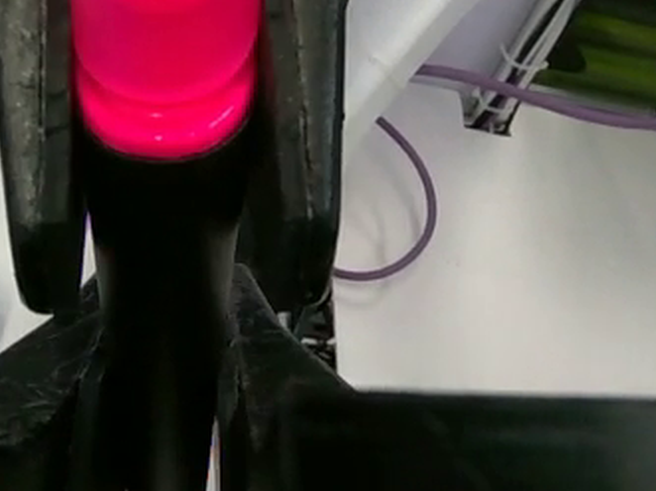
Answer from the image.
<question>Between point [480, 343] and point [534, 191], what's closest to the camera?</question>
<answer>Point [480, 343] is closer to the camera.</answer>
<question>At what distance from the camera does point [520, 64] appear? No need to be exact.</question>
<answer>Maybe 74 centimeters.</answer>
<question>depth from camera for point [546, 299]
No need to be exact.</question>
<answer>Looks like 67 centimeters.</answer>
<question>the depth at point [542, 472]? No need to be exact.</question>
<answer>Maybe 3 centimeters.</answer>
